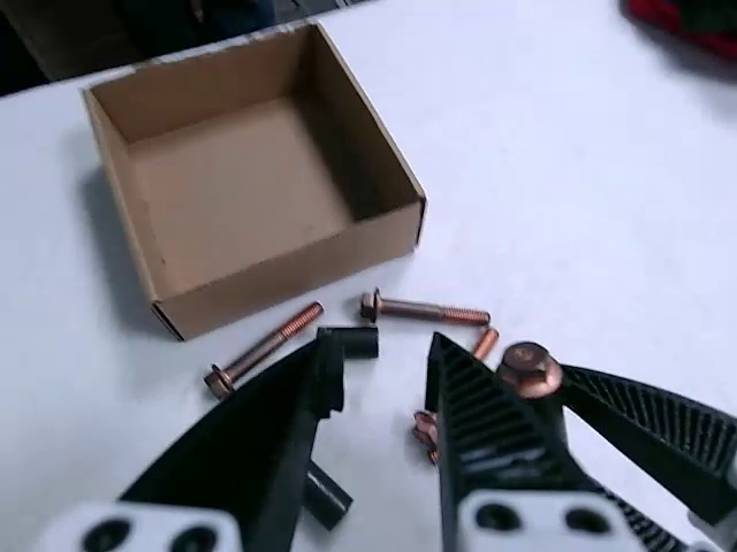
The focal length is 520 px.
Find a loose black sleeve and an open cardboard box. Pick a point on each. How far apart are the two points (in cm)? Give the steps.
Loose black sleeve: pixel (351, 342), depth ≈ 29.3 cm
Open cardboard box: pixel (288, 277), depth ≈ 30.5 cm
Difference across the image ≈ 5.2 cm
Depth difference = 30.5 − 29.3 = 1.2 cm
Total distance = √(difference across the image² + depth difference²) = √(5.2² + 1.2²) = 5.3 cm
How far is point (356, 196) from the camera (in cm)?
36.8
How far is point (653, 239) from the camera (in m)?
0.344
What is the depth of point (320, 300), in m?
0.325
